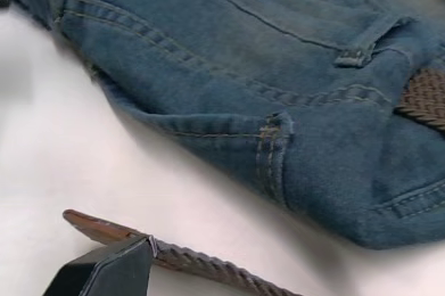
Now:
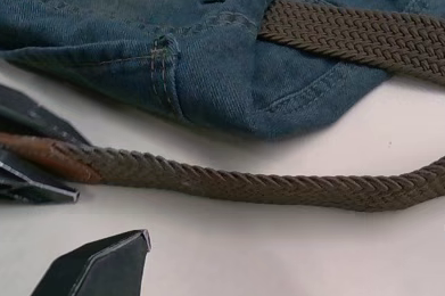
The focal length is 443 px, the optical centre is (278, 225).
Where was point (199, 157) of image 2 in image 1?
[298, 251]
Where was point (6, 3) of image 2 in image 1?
[137, 48]
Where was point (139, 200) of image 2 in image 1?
[220, 293]
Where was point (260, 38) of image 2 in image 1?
[395, 112]
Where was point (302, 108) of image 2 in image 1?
[432, 213]
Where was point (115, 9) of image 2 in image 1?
[240, 63]
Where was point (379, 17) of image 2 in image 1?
out of view
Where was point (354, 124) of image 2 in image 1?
out of view
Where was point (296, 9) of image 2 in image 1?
out of view
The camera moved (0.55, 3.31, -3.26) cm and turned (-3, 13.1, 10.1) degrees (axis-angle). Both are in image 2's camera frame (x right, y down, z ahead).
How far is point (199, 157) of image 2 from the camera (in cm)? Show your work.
Same point in image 1: (298, 251)
Lens distortion: small
With the camera's turn undone = (298, 251) rotated by (3, -13.1, -10.1) degrees = (199, 233)
Disparity in y = 233 − 157 = 76 px
Pixels from centre = 233 − 225 = 8 px
Depth = (focal length × move down − pixels from centre × move ahead) / disparity = (443 × 3.31 − 8 × (-3.26)) / 76 = (1466.33 − (-26.08)) / 76 = 1492.41 / 76 = 19.6 cm
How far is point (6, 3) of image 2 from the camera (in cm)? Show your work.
Same point in image 1: (137, 48)
Lens distortion: small
With the camera's turn undone = (137, 48) rotated by (3, -13.1, -10.1) degrees = (-27, 39)
Disparity in y = 39 − 3 = 36 px
Pixels from centre = 39 − 225 = -186 px
Depth = (focal length × move down − pixels from centre × move ahead) / disparity = (443 × 3.31 − (-186) × (-3.26)) / 36 = (1466.33 − 606.36) / 36 = 859.97 / 36 = 23.9 cm
